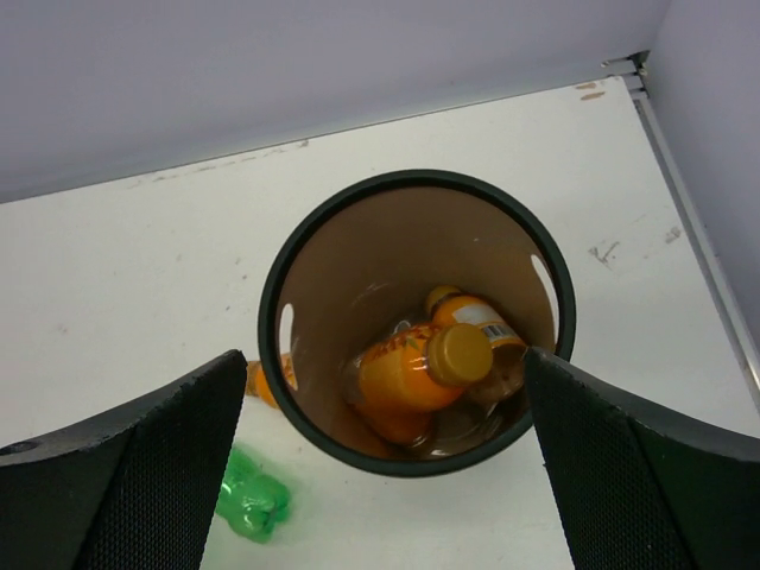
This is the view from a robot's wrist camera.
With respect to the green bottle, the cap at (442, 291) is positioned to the right in the frame.
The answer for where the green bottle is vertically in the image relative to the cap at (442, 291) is down.
